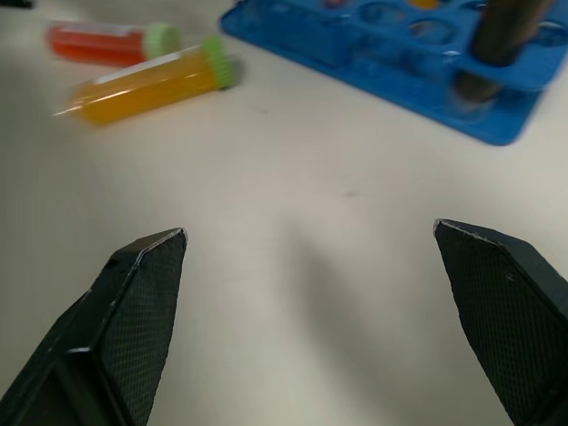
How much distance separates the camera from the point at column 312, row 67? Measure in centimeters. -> Roughly 26 cm.
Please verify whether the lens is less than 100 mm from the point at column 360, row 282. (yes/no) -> No.
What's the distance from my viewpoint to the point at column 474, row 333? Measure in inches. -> Roughly 3 in.
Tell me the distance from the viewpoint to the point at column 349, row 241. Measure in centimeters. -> Roughly 19 cm.
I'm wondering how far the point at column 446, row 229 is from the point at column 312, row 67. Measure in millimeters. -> Roughly 202 mm.
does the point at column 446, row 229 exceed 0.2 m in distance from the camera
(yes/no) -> No.
